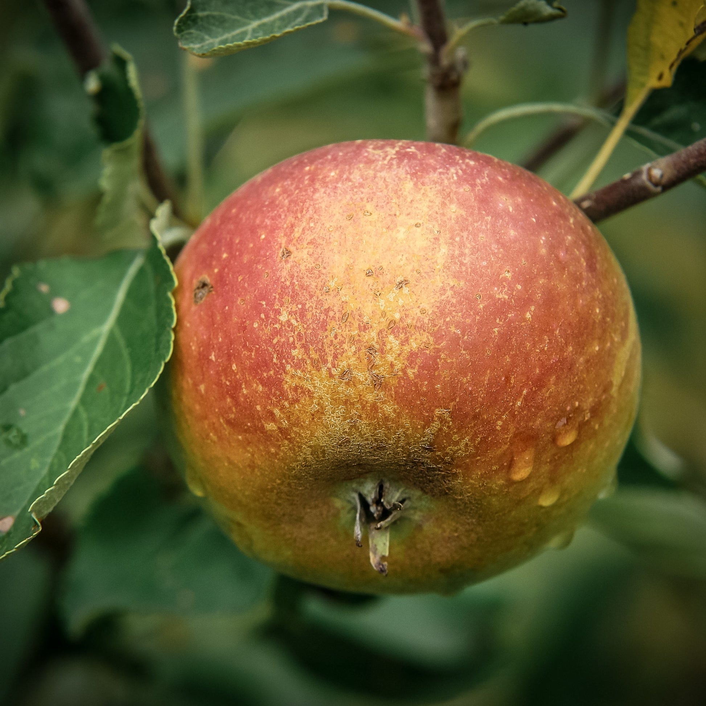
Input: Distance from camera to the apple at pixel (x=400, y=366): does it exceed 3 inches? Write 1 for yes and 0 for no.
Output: 1
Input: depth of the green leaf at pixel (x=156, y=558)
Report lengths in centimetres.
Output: 22.9
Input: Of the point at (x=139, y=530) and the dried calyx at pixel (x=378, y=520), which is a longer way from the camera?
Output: point at (x=139, y=530)
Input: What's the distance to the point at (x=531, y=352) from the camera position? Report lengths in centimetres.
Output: 16.2
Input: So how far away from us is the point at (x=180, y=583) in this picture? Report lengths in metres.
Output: 0.227
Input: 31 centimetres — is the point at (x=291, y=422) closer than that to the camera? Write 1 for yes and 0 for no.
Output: 1
